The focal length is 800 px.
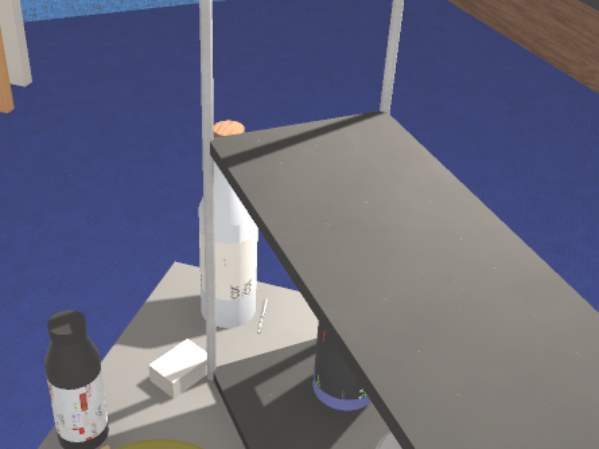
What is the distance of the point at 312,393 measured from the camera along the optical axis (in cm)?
79.3

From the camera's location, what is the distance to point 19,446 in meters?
1.845

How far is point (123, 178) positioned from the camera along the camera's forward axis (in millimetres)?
2742

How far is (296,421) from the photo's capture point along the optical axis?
76.4 cm

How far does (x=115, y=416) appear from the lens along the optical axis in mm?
777

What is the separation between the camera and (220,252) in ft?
2.688

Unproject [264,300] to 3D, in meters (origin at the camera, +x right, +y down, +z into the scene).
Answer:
(-0.039, 0.086, 0.919)

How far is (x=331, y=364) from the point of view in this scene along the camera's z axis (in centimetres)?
74.8

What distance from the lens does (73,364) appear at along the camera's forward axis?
682 millimetres

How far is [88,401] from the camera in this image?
0.709 metres

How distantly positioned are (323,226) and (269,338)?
1.079 feet

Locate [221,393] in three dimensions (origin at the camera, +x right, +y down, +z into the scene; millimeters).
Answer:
(-76, 165, 797)

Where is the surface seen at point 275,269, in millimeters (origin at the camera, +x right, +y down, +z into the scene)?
(-71, 133, 2389)
